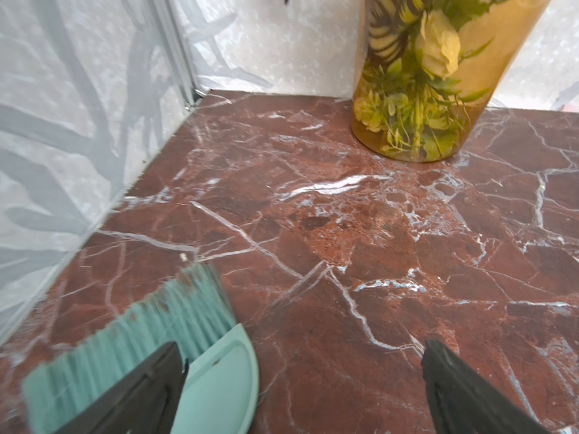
What is the depth value of the spot at <132, 378>?
Answer:
7.6 cm
Work out how far the spot at <75, 398> is from the camera's viewpoint.
Answer:
15.2 cm
Tell me which of the spot at <205, 98> and the spot at <512, 226> is more distant from the lens.
Answer:
The spot at <205, 98>
